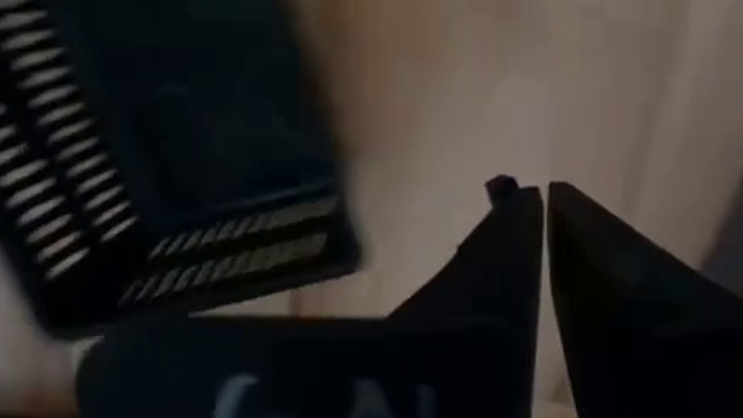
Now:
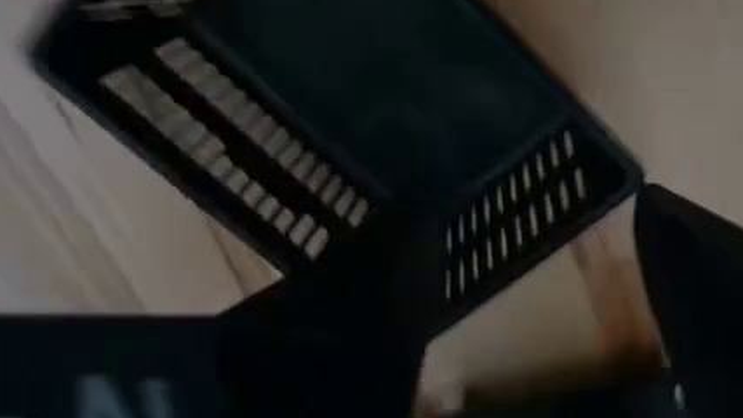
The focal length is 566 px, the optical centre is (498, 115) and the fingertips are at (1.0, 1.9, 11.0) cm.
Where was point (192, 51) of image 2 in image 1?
out of view
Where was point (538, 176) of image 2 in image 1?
[284, 223]
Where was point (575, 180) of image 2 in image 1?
[314, 240]
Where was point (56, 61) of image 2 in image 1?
out of view
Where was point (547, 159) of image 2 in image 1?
[298, 211]
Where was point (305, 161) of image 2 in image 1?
[66, 109]
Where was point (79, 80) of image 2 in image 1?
out of view
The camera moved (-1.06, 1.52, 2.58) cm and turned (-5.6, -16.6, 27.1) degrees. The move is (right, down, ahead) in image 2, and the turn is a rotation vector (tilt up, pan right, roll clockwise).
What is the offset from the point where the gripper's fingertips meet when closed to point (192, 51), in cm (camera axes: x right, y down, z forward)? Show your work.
Match in image 1: out of view, so can't triangulate
Estimated depth ≈ 19.7 cm
Right of the camera ≈ -10.8 cm
Down from the camera ≈ -2.2 cm
Offset = (right, down, depth) - fingertips = (-10.8, -2.2, 19.7) - (1.0, 1.9, 11.0) = (-11.8, -4.1, 8.7) cm
If I closed now, would that point be between the fingertips? no
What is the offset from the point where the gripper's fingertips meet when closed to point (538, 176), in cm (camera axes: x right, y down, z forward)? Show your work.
Match in image 1: (284, 223)
Lens distortion: small
With the camera's turn undone = (284, 223) rotated by (5.6, 16.6, -27.1) degrees = (508, 207)
Shift in y = 207 - 176 = 31 px
Pixels from centre = 207 - 115 = 92 px
Depth = (focal length × move down - pixels from centre × move ahead) / shift = (566 × 1.52 - 92 × 2.58) / 31 = (860.32 - 237.36) / 31 = 622.96 / 31 = 20.1 cm
Right of the camera = (x - centre x) × depth / focal length = (538 - 498) × 20.1 / 566 = 1.4 cm
Down from the camera = (y - centre y) × depth / focal length = (176 - 115) × 20.1 / 566 = 2.2 cm
Offset = (right, down, depth) - fingertips = (1.4, 2.2, 20.1) - (1.0, 1.9, 11.0) = (0.4, 0.3, 9.1) cm
If I closed now, would that point be between the fingertips? no
